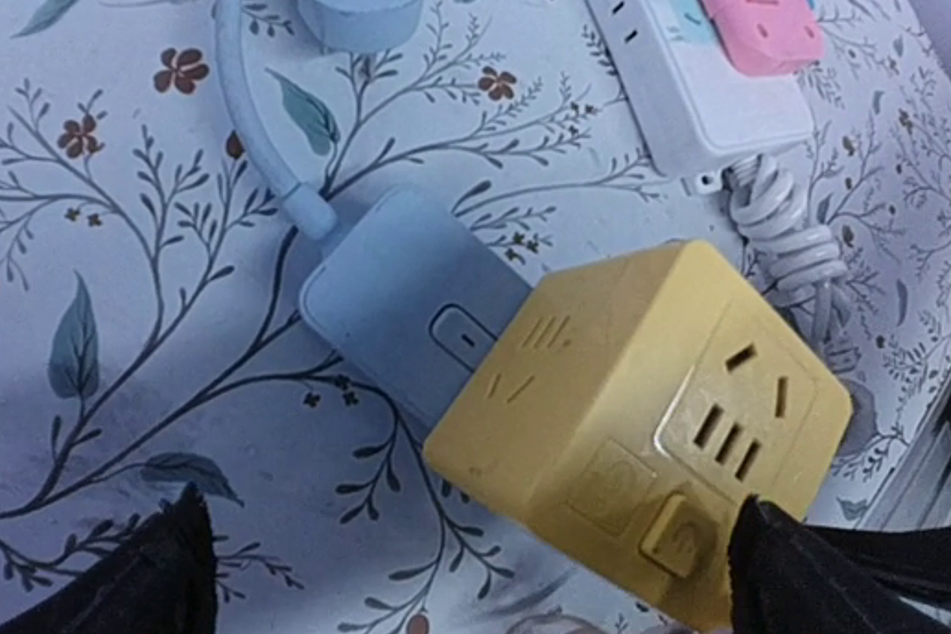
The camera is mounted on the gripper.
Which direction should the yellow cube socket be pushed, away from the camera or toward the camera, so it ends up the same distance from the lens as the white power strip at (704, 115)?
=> away from the camera
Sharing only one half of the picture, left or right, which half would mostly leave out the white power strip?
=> left
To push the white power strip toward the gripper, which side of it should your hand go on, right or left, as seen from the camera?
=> right
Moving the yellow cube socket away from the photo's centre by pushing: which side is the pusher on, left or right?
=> left
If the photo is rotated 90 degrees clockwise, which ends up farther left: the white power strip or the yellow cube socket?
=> the yellow cube socket
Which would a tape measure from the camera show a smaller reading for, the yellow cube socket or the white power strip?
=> the yellow cube socket
